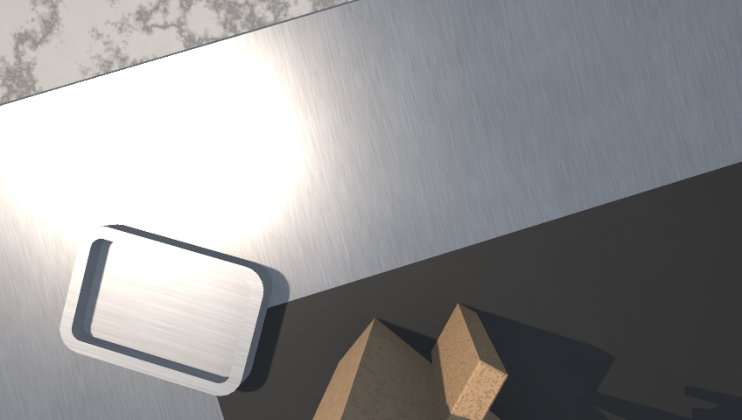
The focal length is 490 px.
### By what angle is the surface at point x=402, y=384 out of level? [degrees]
90

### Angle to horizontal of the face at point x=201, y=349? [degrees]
0

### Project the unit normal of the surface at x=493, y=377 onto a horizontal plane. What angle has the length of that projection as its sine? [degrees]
0

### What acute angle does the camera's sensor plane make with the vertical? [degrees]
84

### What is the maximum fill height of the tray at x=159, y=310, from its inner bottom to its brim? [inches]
0.4

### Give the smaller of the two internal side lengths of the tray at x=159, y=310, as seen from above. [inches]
2.5

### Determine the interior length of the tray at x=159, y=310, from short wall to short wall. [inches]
4.0

